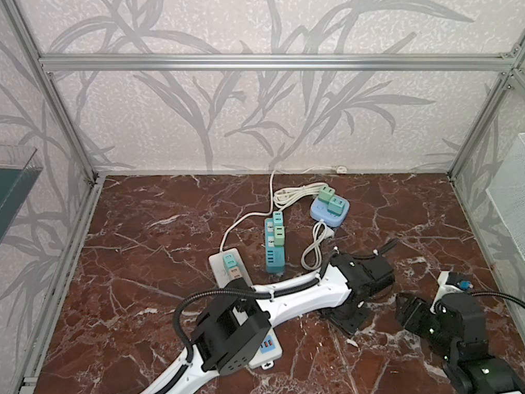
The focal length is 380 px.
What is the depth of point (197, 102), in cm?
109.0
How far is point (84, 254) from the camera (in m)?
1.06
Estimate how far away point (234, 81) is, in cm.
103.9
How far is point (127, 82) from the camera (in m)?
1.04
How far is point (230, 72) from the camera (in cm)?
102.2
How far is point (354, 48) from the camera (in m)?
0.97
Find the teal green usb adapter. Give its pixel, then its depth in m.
(335, 204), 1.075 m
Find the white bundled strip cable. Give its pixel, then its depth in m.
(282, 196), 1.154 m
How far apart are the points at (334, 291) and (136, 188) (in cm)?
79.9
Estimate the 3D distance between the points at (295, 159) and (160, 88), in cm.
47.8
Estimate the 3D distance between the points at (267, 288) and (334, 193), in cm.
58.2
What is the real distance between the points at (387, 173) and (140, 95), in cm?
80.7
